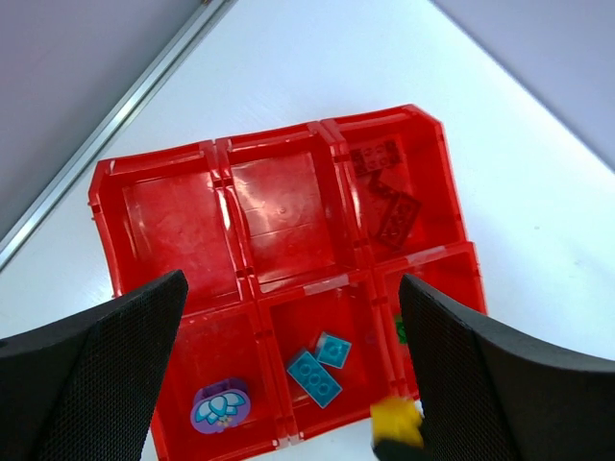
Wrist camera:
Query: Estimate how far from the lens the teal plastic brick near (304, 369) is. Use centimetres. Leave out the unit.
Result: 42.6
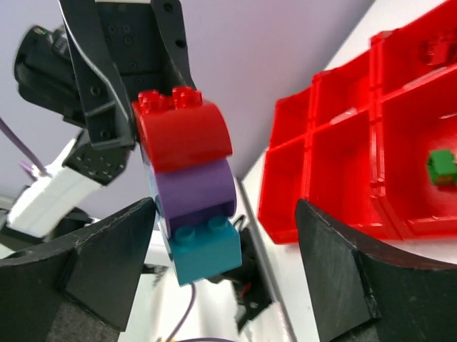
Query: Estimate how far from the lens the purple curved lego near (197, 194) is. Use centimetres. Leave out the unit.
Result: 11.2
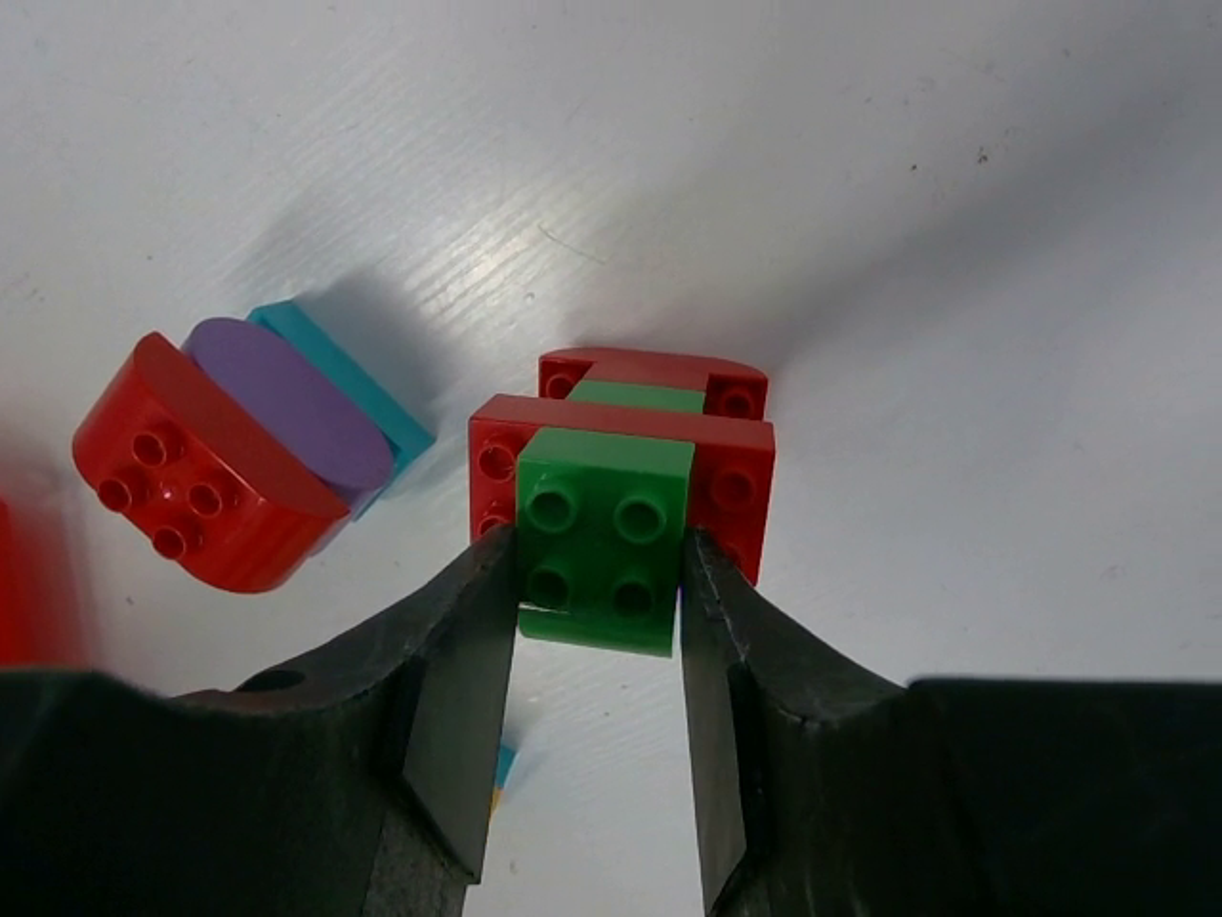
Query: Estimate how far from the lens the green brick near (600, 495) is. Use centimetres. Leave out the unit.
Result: 13.6
